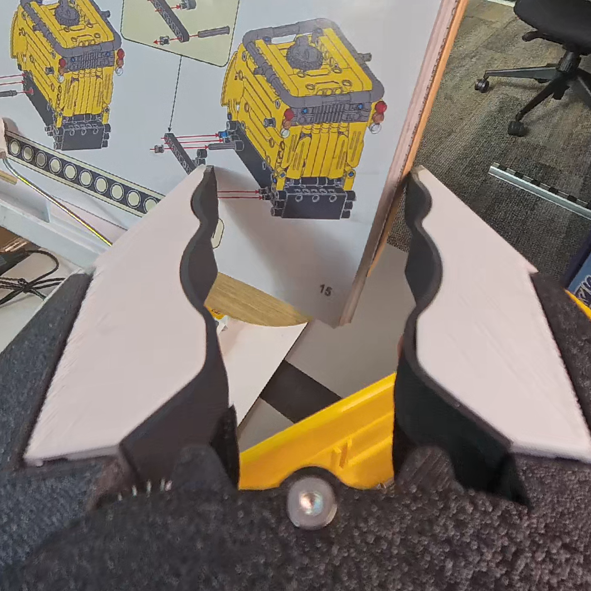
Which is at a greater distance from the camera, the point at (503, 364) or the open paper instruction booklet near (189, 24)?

Between the point at (503, 364) and the open paper instruction booklet near (189, 24), the object deeper in the scene is the open paper instruction booklet near (189, 24).

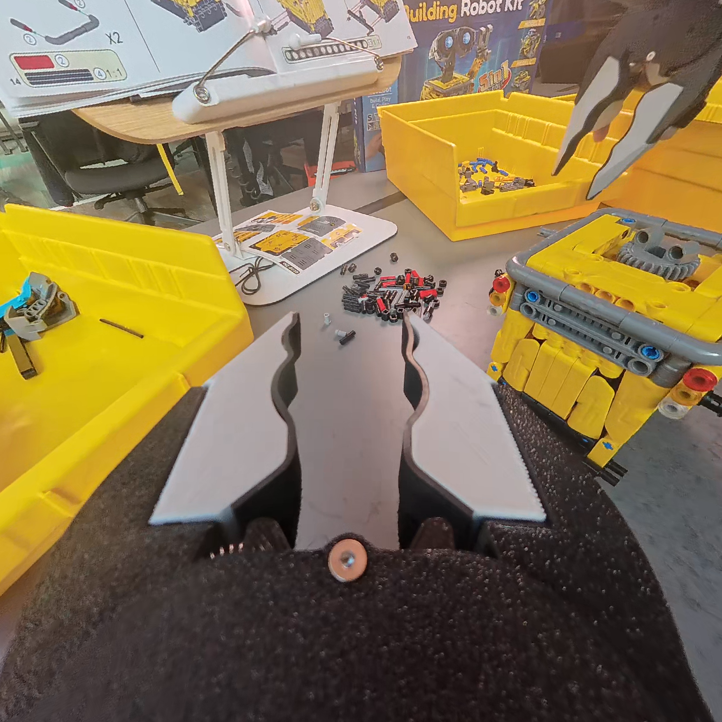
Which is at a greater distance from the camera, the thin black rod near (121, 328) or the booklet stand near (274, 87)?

Between the thin black rod near (121, 328) and the booklet stand near (274, 87), the object deeper in the scene is the thin black rod.

